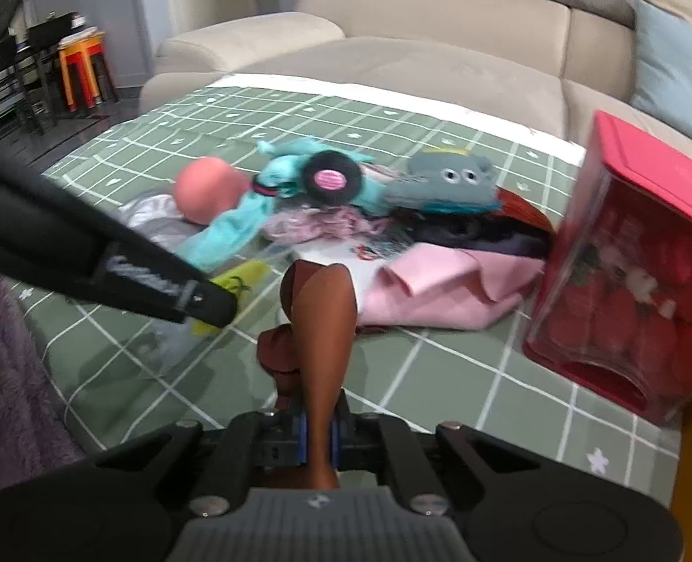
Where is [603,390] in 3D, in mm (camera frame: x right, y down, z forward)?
(145, 57, 166)

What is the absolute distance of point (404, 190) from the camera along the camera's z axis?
0.20m

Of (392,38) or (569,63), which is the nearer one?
(569,63)

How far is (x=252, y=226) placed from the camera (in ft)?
0.65

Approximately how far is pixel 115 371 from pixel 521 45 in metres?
1.23

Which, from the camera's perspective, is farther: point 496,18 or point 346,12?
point 346,12

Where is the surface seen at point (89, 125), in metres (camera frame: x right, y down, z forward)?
(-1.596, -1.033, 1.819)

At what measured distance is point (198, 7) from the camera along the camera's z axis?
1906mm

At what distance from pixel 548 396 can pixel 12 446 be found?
272 millimetres

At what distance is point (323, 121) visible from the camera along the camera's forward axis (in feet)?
1.38

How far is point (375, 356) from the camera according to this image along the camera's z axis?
0.617 ft

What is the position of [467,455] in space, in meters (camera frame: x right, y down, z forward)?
(0.026, 0.036, 0.070)

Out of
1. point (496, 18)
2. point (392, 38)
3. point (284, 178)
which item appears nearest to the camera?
point (284, 178)

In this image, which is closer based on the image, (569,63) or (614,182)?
(614,182)

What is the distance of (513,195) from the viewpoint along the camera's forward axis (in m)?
0.23

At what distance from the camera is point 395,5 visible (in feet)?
3.25

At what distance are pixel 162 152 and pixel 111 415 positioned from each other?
322 mm

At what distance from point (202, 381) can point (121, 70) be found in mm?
2795

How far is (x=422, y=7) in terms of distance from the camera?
95.9 centimetres

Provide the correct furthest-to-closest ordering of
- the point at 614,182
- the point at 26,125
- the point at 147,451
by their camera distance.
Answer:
the point at 26,125 → the point at 614,182 → the point at 147,451

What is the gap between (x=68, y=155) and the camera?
419 millimetres

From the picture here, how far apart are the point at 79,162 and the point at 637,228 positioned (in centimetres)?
56.0

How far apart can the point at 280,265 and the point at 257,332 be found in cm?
5.2
